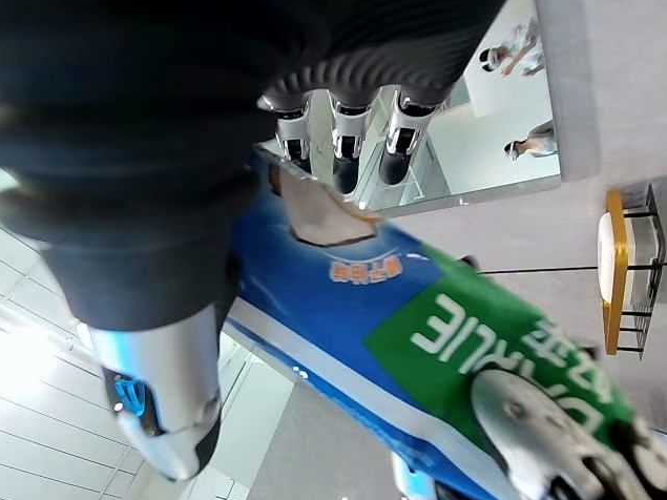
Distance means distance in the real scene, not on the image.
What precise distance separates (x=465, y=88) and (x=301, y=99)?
0.47 meters

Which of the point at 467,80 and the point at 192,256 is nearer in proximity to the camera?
the point at 192,256

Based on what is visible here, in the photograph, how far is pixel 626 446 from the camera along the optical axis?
126 millimetres

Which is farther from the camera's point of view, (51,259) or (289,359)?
(289,359)

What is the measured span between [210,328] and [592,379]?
158 mm

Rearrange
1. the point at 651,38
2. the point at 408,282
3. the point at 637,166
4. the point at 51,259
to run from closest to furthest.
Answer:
the point at 51,259 < the point at 408,282 < the point at 651,38 < the point at 637,166

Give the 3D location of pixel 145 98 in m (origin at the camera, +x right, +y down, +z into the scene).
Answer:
(-0.029, -0.024, 0.051)

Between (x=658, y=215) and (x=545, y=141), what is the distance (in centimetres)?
18.0

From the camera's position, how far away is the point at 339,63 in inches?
3.84

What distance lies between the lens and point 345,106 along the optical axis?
13.1 centimetres

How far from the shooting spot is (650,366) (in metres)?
0.76

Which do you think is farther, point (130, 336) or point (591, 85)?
point (591, 85)

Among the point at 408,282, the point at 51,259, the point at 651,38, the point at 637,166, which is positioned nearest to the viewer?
the point at 51,259

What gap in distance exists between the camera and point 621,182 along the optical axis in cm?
51.7

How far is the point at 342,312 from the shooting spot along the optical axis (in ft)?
0.48

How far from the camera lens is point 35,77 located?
0.04 metres

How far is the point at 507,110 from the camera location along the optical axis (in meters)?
0.50

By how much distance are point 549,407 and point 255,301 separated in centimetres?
11.8

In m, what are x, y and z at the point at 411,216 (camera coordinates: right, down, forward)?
(0.171, -0.072, 0.735)

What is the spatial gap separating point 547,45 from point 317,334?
19.27 inches

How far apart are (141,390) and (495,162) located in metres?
0.61

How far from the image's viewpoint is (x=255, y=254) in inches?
5.61

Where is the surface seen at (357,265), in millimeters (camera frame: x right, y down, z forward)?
(11, 7, 149)
